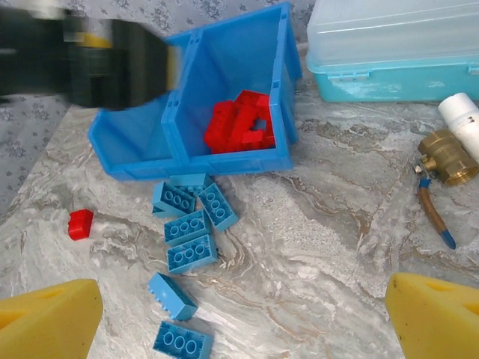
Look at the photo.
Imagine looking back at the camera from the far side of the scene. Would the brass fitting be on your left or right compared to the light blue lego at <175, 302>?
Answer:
left
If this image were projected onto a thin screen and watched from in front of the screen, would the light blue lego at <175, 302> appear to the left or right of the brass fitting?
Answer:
left
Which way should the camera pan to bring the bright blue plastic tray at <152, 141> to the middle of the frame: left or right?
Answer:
left
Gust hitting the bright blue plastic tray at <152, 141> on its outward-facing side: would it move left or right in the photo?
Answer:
right
